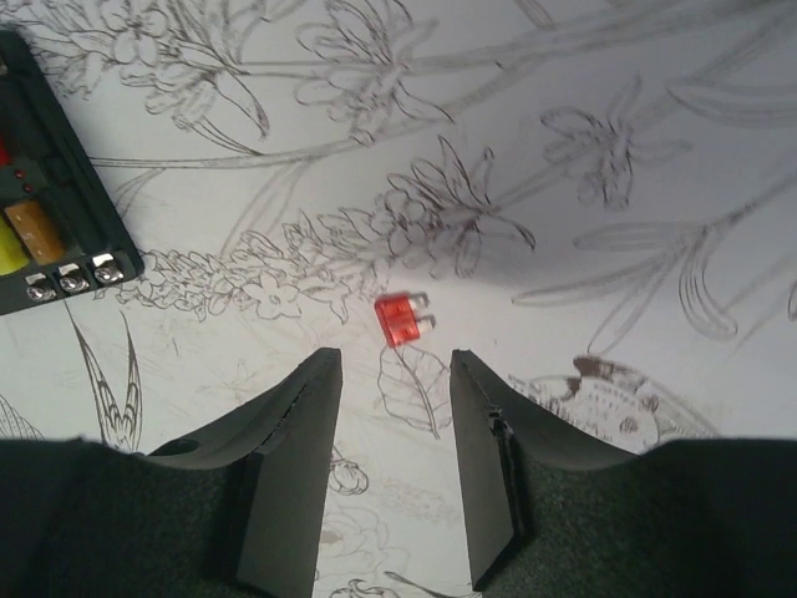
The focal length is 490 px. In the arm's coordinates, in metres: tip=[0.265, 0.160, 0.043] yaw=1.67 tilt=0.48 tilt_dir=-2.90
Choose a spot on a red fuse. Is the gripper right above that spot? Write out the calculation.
Red fuse: pixel (402, 327)
Where the gripper would land: (394, 311)
Gap right in the image ≈ 0.002 m
Gap up in the image ≈ -0.007 m
Image right, in the arm's axes = (cos(yaw), sin(yaw)) = (cos(1.67), sin(1.67)) = (-0.099, 0.995)
Image up, in the arm's axes = (-sin(yaw), cos(yaw)) = (-0.995, -0.099)
Move = gap right · image right + gap up · image up = 0.002 · (-0.099, 0.995) + (-0.007) · (-0.995, -0.099) = (0.007, 0.003) m
Target = tip + move = (0.265, 0.160) + (0.007, 0.003) = (0.272, 0.163) m
Distance to move = √(0.007² + 0.003²) = 0.008 m
Lined up (within 0.02 m)? 0.008 < 0.02, so yes
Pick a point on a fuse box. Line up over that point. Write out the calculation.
Fuse box: pixel (67, 246)
Where the gripper would land: (394, 311)
Gap right in the image ≈ -0.107 m
Gap up in the image ≈ 0.029 m
Image right, in the arm's axes = (cos(yaw), sin(yaw)) = (cos(1.67), sin(1.67)) = (-0.099, 0.995)
Image up, in the arm's axes = (-sin(yaw), cos(yaw)) = (-0.995, -0.099)
Move = gap right · image right + gap up · image up = -0.107 · (-0.099, 0.995) + 0.029 · (-0.995, -0.099) = (-0.018, -0.109) m
Target = tip + move = (0.265, 0.160) + (-0.018, -0.109) = (0.247, 0.051) m
Distance to move = √((-0.018)² + (-0.109)²) = 0.110 m
Lined up to begin with (within 0.02 m)? 0.110 ≥ 0.02, so no
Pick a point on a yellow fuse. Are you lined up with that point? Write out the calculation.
Yellow fuse: pixel (13, 254)
Where the gripper would land: (394, 311)
Gap right in the image ≈ -0.121 m
Gap up in the image ≈ 0.028 m
Image right, in the arm's axes = (cos(yaw), sin(yaw)) = (cos(1.67), sin(1.67)) = (-0.099, 0.995)
Image up, in the arm's axes = (-sin(yaw), cos(yaw)) = (-0.995, -0.099)
Move = gap right · image right + gap up · image up = -0.121 · (-0.099, 0.995) + 0.028 · (-0.995, -0.099) = (-0.016, -0.123) m
Target = tip + move = (0.265, 0.160) + (-0.016, -0.123) = (0.249, 0.037) m
Distance to move = √((-0.016)² + (-0.123)²) = 0.124 m
Lined up (within 0.02 m)? 0.124 ≥ 0.02, so no
